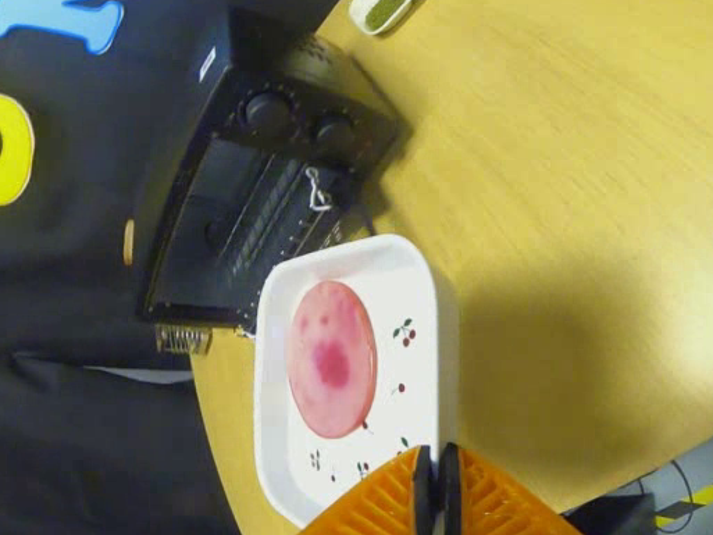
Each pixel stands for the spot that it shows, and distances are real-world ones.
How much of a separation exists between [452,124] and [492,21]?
0.130m

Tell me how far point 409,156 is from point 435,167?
4.7 centimetres

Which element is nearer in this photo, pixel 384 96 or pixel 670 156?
pixel 670 156

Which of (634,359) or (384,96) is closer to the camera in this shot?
(634,359)

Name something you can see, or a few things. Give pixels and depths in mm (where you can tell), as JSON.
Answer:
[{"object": "white square plate", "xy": [419, 316]}, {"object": "black toaster oven", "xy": [273, 177], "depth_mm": 538}, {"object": "wooden table", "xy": [662, 121], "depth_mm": 221}]

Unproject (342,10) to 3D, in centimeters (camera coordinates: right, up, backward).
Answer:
(-4.9, 50.5, -67.1)

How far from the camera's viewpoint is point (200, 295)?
53.1 centimetres

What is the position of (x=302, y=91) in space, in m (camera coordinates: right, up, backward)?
(-0.049, 0.161, -0.340)

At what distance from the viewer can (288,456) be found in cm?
23.7

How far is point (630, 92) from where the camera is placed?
24.1 cm

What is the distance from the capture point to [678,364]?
19.7cm

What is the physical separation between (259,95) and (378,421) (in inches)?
11.08

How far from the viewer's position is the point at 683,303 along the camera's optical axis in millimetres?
201

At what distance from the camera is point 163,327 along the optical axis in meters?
0.794

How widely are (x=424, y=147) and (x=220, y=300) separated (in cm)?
31.6

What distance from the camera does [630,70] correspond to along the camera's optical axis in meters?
0.241

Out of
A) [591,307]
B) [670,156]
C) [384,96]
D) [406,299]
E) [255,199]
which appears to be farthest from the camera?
[255,199]

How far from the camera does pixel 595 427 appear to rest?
235 millimetres
